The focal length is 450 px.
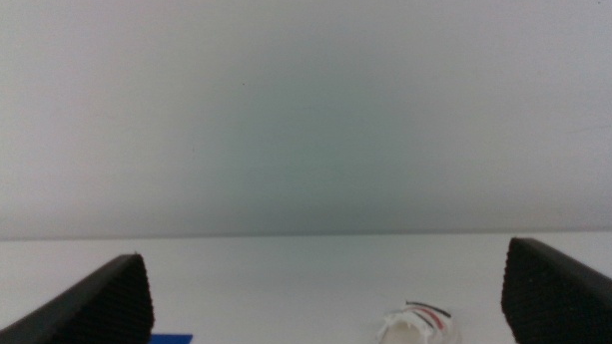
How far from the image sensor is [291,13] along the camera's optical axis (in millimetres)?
584

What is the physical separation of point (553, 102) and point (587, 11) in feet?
0.386

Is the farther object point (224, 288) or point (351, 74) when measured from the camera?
point (351, 74)

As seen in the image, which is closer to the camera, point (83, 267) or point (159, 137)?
point (83, 267)

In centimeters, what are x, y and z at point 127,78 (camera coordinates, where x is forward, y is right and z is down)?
(63.0, -24.7, -13.0)

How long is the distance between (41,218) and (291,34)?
1.603 feet

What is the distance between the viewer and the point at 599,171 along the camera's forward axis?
64.1cm

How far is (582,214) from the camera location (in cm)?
66.8

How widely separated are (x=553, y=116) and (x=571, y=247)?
0.586ft

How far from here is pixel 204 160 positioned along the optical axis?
0.671 m

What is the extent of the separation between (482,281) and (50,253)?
1.805 ft

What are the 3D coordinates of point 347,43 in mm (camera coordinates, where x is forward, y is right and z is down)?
(593, 55, -169)

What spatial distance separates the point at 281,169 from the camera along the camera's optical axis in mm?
669

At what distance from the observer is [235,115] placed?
64.2cm

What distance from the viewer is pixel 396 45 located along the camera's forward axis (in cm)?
59.0

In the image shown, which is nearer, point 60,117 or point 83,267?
point 83,267

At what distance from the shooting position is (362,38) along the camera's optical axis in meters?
0.590

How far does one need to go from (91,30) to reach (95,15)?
0.83 inches

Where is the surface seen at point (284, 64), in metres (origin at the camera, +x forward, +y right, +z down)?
(0.609, -0.030, -0.146)

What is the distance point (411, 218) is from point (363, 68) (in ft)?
0.790

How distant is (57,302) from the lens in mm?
92
